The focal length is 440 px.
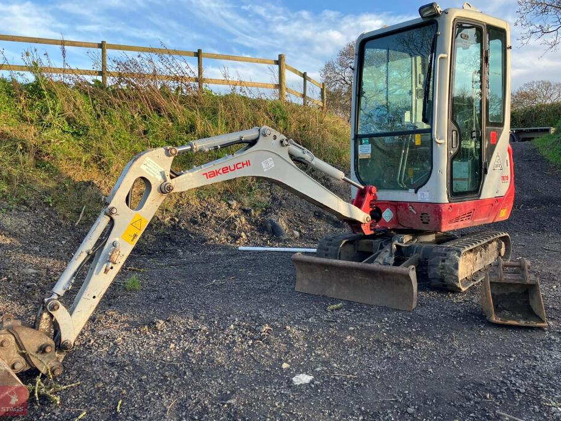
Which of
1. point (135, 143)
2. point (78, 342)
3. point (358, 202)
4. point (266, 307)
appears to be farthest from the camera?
point (135, 143)

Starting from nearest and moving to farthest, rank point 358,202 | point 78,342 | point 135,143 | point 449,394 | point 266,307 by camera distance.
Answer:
point 449,394 → point 78,342 → point 266,307 → point 358,202 → point 135,143

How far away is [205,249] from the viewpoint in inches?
289

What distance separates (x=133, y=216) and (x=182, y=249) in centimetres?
400

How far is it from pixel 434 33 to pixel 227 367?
4035mm

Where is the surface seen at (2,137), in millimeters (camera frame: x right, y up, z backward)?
(-5064, 1325, -7849)

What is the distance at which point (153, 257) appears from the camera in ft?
22.7

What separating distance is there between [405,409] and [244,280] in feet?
9.89

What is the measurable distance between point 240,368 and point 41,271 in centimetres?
358

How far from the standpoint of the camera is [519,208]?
1123cm

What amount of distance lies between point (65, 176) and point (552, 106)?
24088mm

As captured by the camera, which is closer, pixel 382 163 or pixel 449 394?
pixel 449 394

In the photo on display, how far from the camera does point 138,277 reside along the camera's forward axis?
215 inches

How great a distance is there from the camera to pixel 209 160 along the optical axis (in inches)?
364

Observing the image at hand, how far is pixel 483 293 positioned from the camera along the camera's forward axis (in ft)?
13.2

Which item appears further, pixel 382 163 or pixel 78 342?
pixel 382 163

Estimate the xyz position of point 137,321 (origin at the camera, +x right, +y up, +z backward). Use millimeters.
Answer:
(-1317, -1025, -4000)

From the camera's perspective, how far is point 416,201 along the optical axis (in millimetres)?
4945

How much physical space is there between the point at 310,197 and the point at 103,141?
5.62 meters

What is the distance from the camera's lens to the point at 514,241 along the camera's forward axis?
807 cm

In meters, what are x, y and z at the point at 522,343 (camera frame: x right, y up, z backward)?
(1.94, -1.07, -3.55)

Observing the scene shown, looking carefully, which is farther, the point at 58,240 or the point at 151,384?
the point at 58,240

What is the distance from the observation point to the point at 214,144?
12.6 feet
